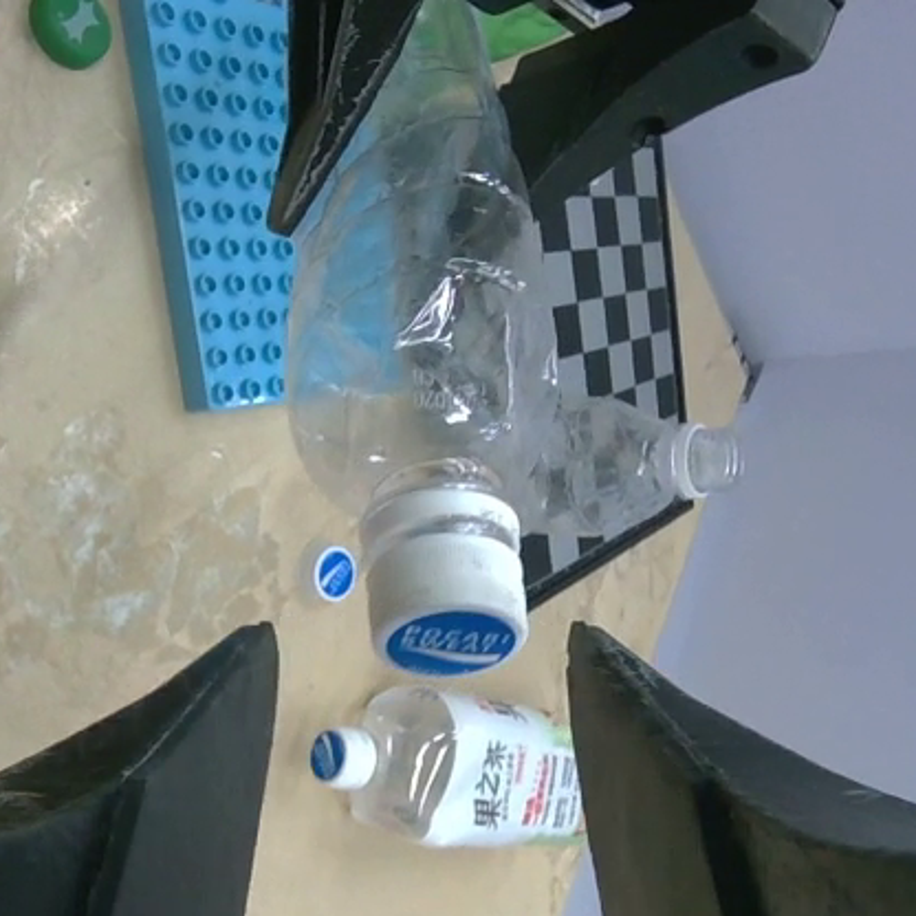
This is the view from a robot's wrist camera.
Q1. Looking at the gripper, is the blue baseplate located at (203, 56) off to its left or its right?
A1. Left

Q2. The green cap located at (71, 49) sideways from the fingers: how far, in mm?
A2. 141 mm left

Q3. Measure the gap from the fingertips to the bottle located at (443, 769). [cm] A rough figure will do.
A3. 32 cm

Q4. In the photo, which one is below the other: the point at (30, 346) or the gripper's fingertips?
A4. The gripper's fingertips

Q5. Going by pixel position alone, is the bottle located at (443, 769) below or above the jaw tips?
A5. Below

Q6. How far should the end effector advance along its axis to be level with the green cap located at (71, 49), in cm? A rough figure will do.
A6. 29 cm

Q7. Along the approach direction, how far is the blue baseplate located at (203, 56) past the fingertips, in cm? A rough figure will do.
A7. 32 cm

